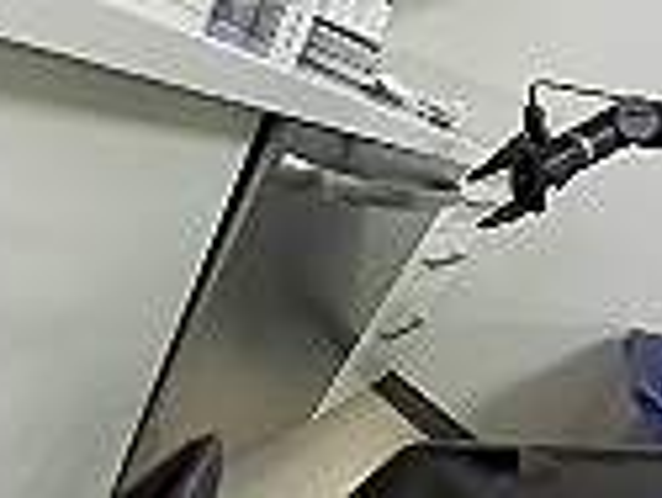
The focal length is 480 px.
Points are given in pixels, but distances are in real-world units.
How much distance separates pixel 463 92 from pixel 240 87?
3.989 ft

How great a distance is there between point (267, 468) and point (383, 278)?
1.876 feet

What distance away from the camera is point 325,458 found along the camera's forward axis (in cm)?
130.1

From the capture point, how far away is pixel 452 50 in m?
1.471

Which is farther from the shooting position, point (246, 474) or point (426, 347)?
point (426, 347)

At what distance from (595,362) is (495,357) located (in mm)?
254

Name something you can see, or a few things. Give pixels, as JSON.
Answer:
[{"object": "dishwasher", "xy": [293, 304]}]

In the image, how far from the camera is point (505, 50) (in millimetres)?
1414

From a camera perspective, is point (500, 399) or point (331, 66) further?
point (500, 399)

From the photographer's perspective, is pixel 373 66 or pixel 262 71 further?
pixel 373 66

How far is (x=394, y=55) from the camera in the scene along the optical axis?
153.9 cm

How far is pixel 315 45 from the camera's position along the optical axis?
3.636 ft

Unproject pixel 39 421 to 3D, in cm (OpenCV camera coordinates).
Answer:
(-31.5, 18.7, 49.5)

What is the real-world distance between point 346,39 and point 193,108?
83.8 cm

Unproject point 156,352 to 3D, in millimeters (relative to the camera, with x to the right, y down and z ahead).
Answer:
(-214, 127, 573)

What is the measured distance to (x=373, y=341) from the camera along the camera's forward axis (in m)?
1.284

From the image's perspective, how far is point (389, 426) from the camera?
1565 millimetres

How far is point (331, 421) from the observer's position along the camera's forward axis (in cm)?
145.4
